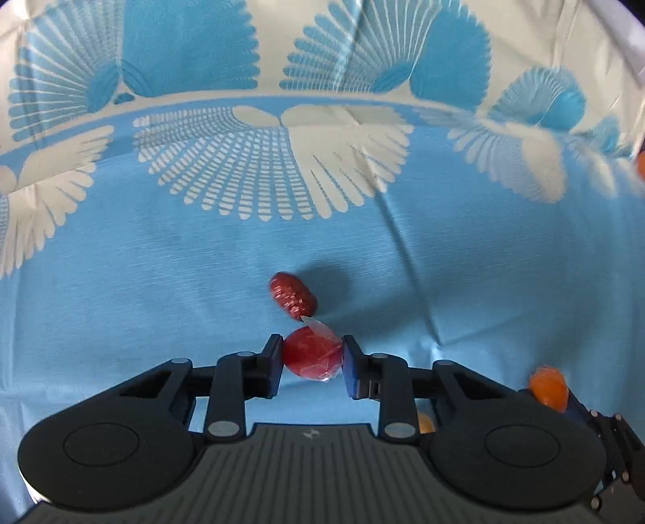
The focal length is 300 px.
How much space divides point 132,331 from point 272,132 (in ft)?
0.641

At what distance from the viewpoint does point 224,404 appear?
70 mm

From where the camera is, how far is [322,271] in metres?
0.196

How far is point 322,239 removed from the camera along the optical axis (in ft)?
0.674

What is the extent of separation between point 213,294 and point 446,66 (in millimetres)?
340

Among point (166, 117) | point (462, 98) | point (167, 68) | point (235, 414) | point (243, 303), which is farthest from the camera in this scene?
point (462, 98)

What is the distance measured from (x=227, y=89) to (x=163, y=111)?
0.213 ft

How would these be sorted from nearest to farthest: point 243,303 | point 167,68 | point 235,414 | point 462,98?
point 235,414, point 243,303, point 167,68, point 462,98

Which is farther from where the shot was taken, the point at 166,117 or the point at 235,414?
the point at 166,117

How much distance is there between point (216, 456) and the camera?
5.0 centimetres

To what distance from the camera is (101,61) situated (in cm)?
16.6

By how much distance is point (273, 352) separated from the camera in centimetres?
11.6

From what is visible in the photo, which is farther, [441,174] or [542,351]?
[441,174]

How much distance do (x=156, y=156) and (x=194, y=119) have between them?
0.052m

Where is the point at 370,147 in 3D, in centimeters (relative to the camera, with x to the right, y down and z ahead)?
(5.0, -10.9, 25.1)

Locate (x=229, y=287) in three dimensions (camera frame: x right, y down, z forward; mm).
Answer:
(-53, 12, 182)

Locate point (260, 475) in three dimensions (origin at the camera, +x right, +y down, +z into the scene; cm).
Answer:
(-1.0, 3.9, 4.6)

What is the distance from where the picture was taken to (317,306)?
7.23 inches

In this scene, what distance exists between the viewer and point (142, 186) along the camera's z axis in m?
0.205

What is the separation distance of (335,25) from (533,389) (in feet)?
1.126

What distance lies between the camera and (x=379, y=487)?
4.3 cm

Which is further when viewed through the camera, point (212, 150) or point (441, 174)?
point (441, 174)

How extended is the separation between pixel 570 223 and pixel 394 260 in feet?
0.880
